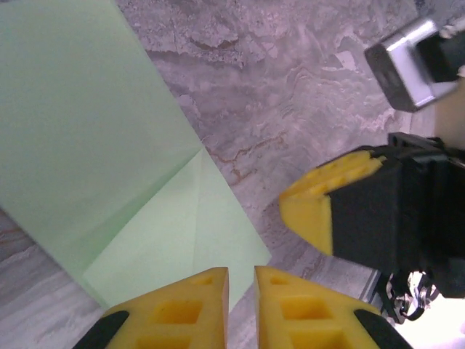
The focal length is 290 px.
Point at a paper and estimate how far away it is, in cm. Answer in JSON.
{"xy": [110, 179], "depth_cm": 14.4}
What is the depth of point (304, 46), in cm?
24.6
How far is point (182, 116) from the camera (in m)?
0.171
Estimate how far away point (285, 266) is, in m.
0.223
